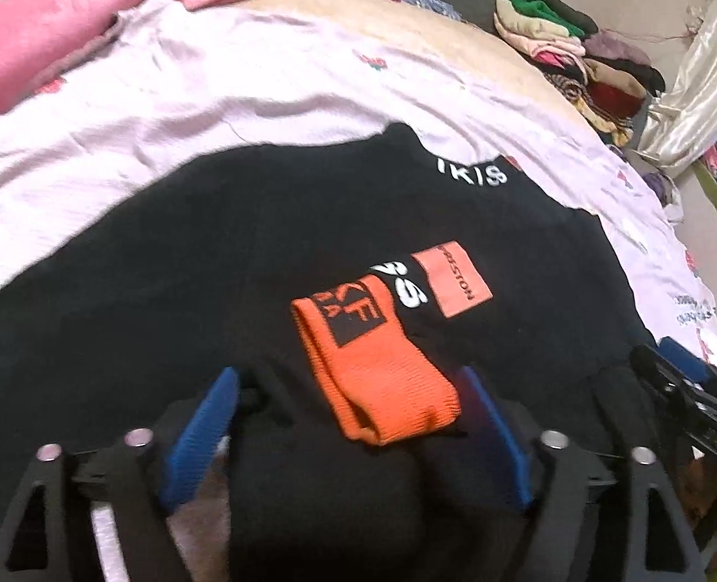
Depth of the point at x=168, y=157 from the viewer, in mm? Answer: 195mm
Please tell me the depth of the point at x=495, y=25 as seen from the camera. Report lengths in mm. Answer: 1366mm
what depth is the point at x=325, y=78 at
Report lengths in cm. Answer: 33cm
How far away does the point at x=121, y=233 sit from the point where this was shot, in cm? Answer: 15cm
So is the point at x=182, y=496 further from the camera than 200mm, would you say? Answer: no
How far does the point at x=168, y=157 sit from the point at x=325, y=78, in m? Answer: 0.22m
